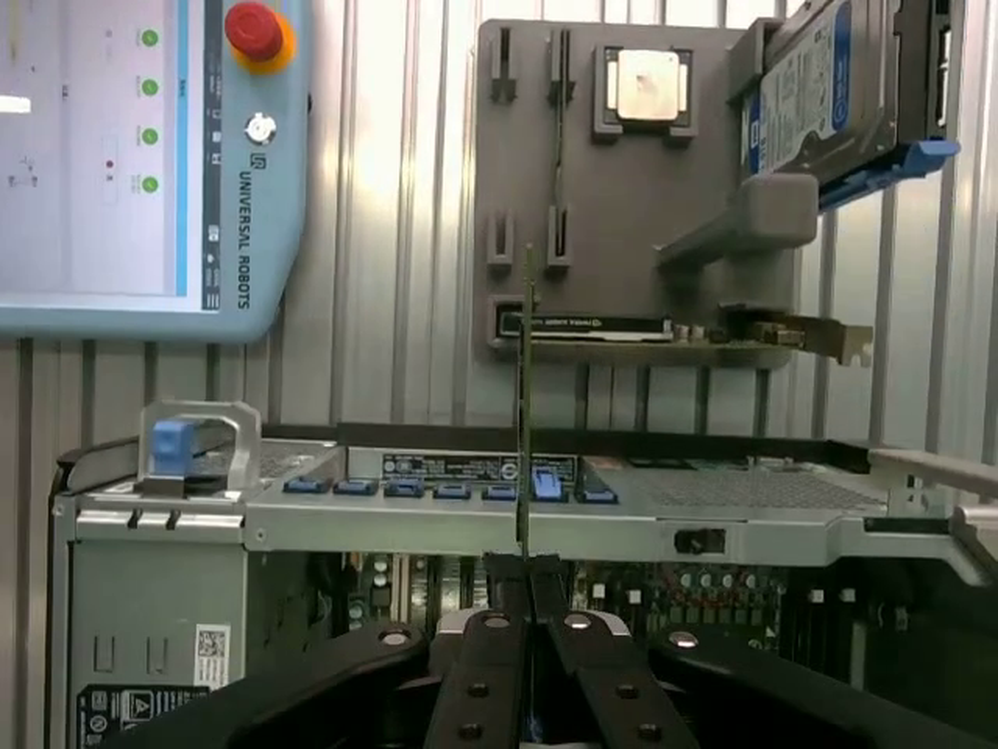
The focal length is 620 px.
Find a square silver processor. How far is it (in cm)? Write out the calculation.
Pixel: (649, 77)
Edge pixels: (646, 121), (651, 51)
Size in pixels = √((651 - 646)² + (121 - 51)²) = 70 px
Physical size ≈ 4.4 cm
Distance from the camera = focal length × physical size / size in pixels = 620 × 4.4 / 70 = 39.0 cm
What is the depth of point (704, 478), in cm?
32.5
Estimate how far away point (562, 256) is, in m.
0.372
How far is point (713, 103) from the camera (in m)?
0.391
